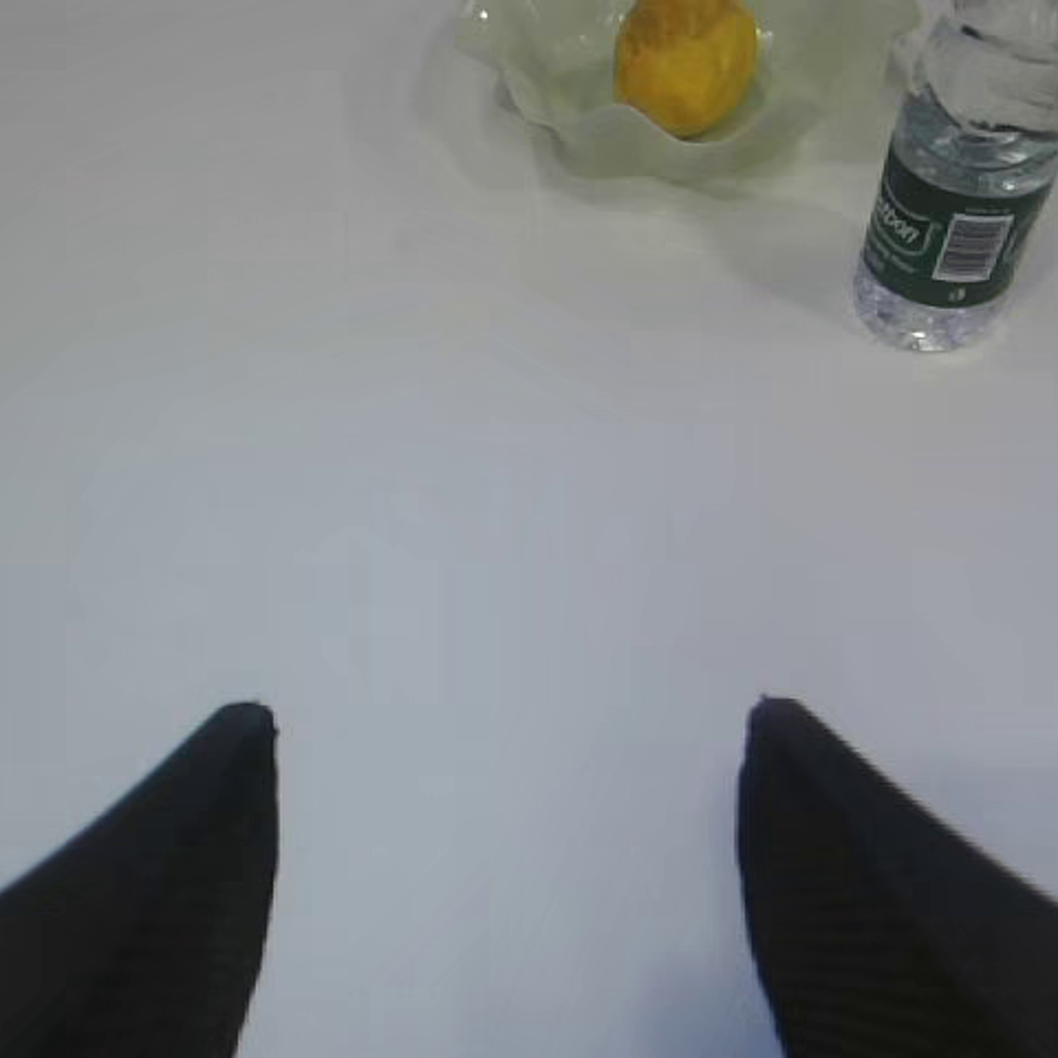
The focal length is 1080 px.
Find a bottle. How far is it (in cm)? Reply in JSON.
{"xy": [1001, 82], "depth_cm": 35.0}
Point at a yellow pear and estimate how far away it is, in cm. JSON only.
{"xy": [688, 54], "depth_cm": 49.1}
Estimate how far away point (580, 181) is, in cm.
51.4
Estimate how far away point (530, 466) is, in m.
0.414
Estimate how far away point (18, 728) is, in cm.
36.3
